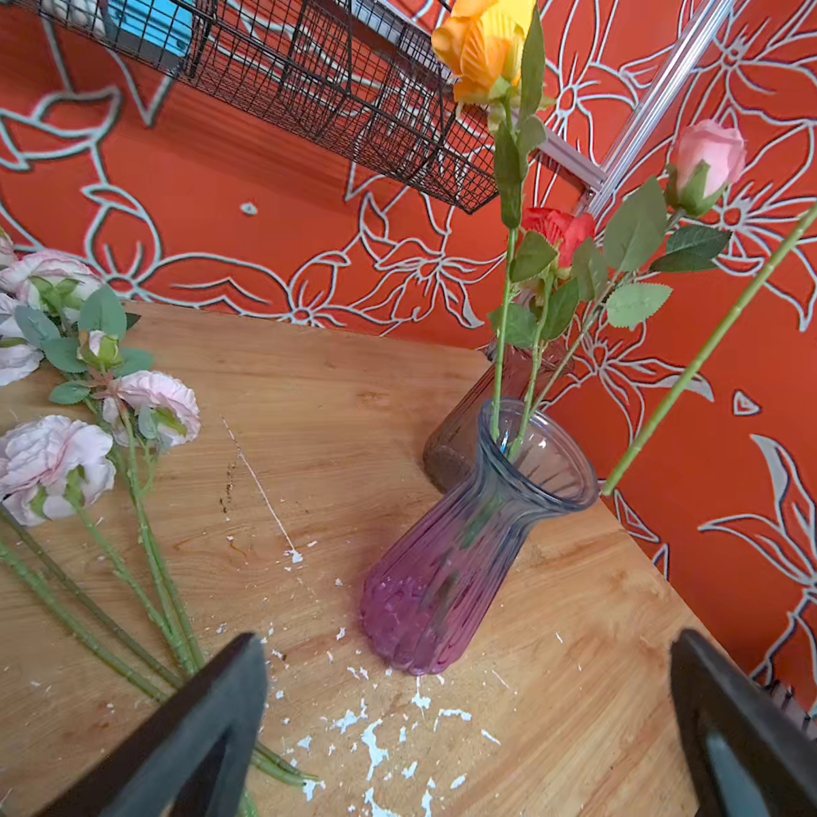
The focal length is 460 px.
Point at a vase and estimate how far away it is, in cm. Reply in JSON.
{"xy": [434, 583], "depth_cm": 34.9}
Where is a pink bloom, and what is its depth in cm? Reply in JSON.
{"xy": [43, 449], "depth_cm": 31.1}
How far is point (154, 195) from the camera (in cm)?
51.9
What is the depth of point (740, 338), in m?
0.730
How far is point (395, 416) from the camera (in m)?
0.659
